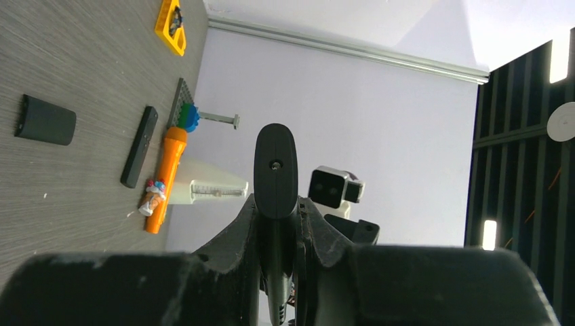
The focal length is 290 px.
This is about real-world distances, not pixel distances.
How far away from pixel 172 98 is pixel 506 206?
8.155 ft

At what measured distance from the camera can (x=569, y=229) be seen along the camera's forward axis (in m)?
1.739

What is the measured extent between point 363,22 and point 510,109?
6.908 ft

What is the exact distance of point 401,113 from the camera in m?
0.966

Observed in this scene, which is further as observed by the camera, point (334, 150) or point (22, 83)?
point (334, 150)

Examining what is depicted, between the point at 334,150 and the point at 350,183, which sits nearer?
the point at 350,183

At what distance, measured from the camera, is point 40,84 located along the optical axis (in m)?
0.282

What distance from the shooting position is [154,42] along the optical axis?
0.523 meters

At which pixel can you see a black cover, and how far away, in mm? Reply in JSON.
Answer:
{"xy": [45, 120], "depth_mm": 287}

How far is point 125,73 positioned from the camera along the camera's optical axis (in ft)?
1.446

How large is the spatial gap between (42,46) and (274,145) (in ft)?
1.013

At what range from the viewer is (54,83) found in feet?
0.986

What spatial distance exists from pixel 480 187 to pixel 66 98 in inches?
114.16

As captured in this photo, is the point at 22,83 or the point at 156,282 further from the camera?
the point at 22,83

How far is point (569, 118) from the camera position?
68.15 inches

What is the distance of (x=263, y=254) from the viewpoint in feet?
0.349

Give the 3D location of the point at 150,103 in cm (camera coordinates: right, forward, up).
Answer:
(-25.8, 54.8, 11.3)

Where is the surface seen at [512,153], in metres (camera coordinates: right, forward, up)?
(1.719, 2.209, 0.081)
